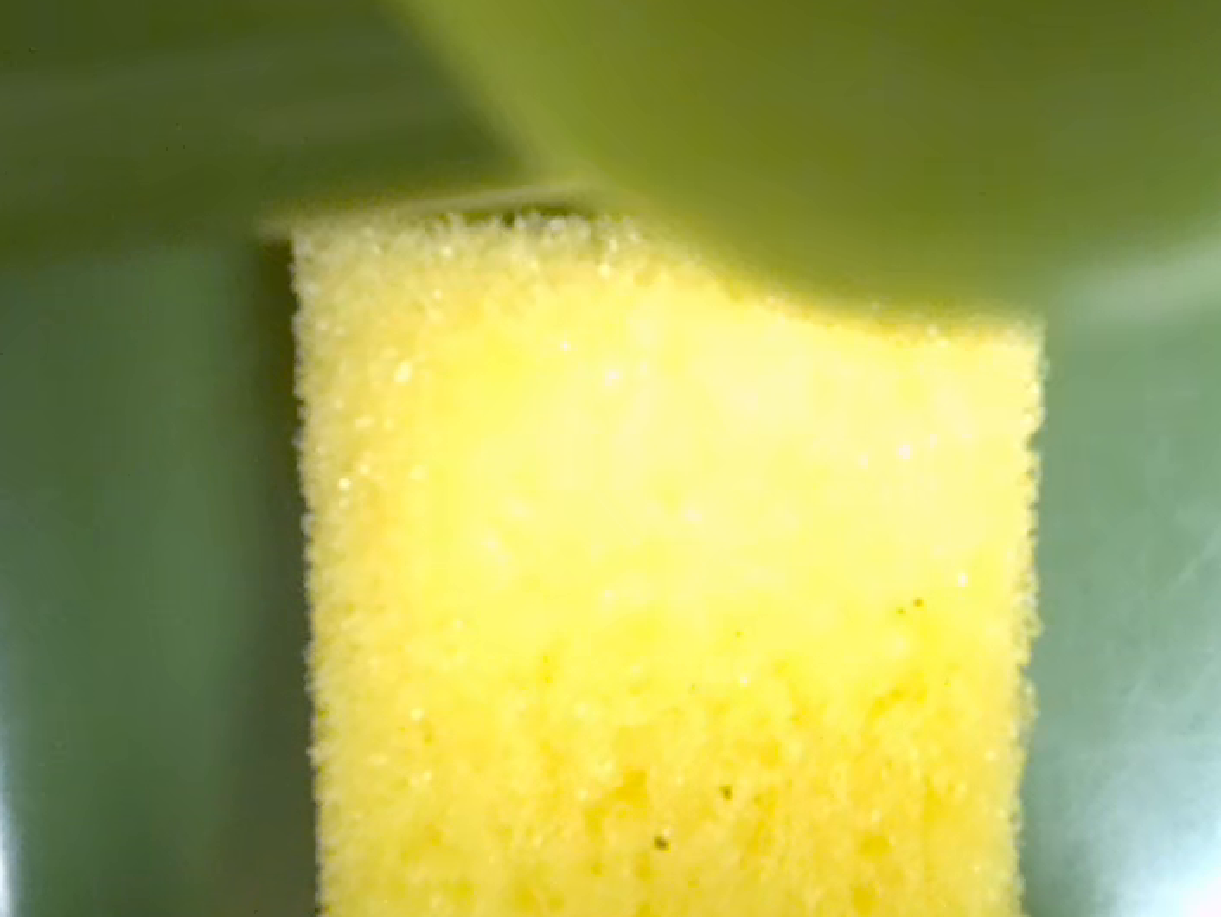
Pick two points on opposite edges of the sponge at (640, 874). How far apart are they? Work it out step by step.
True size ≈ 6.2 cm
Edge pixels: (318, 868), (1019, 883)
Apparent size = √((1019 − 318)² + (883 − 868)²) = 701 px
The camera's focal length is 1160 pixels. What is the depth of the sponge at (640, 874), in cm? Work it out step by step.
Distance from the camera = focal length × true size ÷ apparent size = 1160 × 6.2 ÷ 701 = 10.3 cm
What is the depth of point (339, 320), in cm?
10.3
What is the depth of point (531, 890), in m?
0.103
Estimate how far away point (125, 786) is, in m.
0.123
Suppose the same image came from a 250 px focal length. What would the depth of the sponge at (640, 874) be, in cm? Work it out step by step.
Distance from the camera = focal length × true size ÷ apparent size = 250 × 6.2 ÷ 701 = 2.2 cm
